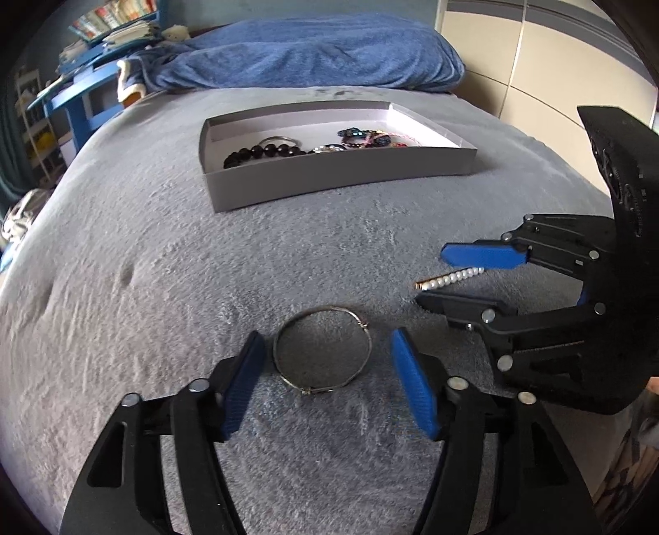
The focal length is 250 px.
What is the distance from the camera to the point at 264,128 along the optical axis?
0.305m

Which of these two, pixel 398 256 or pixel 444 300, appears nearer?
pixel 444 300

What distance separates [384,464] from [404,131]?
1.323 feet

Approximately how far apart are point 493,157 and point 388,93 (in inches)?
18.79

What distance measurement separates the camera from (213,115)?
1.257ft

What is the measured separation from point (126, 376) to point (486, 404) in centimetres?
16.4

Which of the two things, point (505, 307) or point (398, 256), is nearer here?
point (505, 307)

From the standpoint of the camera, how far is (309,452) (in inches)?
3.41

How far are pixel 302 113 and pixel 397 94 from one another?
52.6 cm

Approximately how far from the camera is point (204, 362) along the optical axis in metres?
0.109

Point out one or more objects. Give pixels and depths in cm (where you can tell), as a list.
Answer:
- bangle [322, 350]
- tray [330, 177]: 19.9 cm
- soft blanket [165, 288]: 13.5 cm

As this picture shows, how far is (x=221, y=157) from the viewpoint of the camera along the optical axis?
0.821 feet

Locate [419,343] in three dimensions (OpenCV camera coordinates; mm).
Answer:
(47, 37, 124)

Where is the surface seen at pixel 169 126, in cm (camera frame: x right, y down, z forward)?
(-31.4, -28.5, 36.2)

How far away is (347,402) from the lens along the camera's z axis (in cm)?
10.3

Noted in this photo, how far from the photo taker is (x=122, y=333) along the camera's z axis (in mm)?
111

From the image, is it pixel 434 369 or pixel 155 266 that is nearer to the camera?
pixel 434 369

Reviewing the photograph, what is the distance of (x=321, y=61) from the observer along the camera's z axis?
68.1 centimetres
